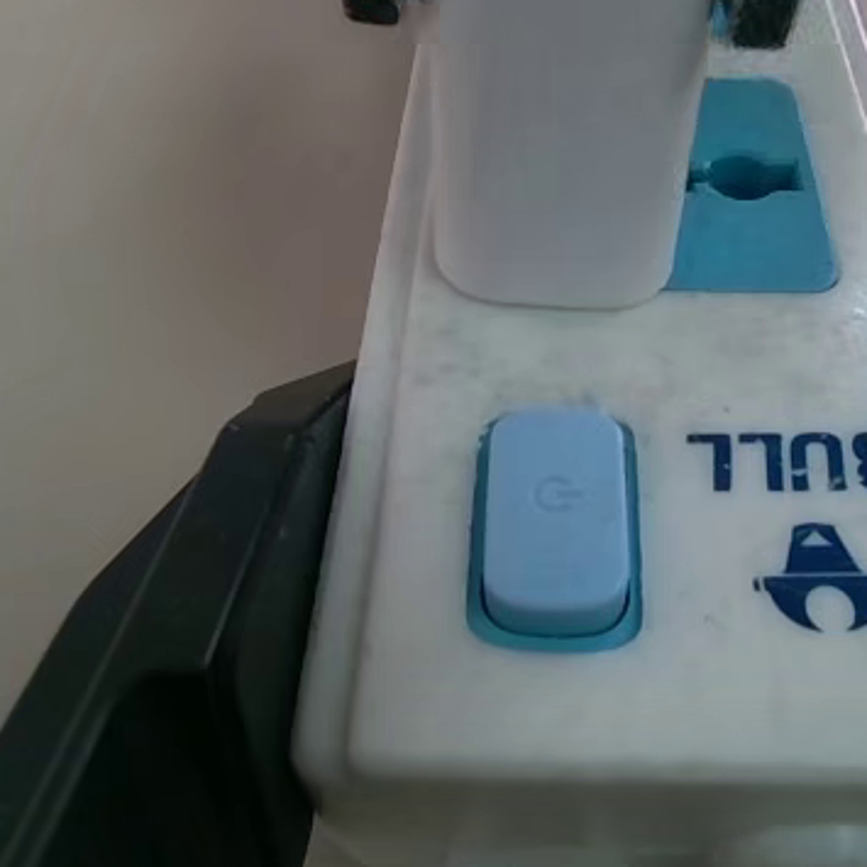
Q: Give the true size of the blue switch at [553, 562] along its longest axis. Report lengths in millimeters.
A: 20 millimeters
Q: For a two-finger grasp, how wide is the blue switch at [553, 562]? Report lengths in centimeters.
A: 1.3 centimeters
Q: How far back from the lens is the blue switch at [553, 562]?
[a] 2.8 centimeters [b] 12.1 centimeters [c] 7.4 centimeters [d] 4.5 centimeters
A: c
